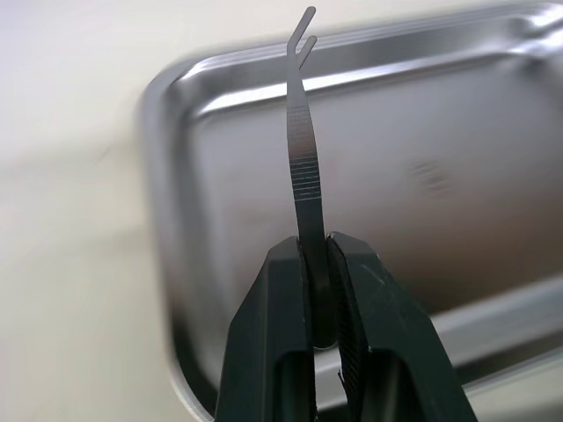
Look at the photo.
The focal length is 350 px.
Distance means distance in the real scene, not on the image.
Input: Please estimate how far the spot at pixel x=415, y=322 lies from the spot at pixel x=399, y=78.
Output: 8.9 inches
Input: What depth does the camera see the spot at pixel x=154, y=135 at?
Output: 8.5 inches
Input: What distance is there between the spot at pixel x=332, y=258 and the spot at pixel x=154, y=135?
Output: 6.8 inches
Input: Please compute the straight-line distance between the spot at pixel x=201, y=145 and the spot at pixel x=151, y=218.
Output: 2.2 inches
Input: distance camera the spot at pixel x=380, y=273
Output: 2.8 inches
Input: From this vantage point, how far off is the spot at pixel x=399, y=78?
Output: 9.7 inches
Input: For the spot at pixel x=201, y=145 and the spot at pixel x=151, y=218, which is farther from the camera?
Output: The spot at pixel x=201, y=145
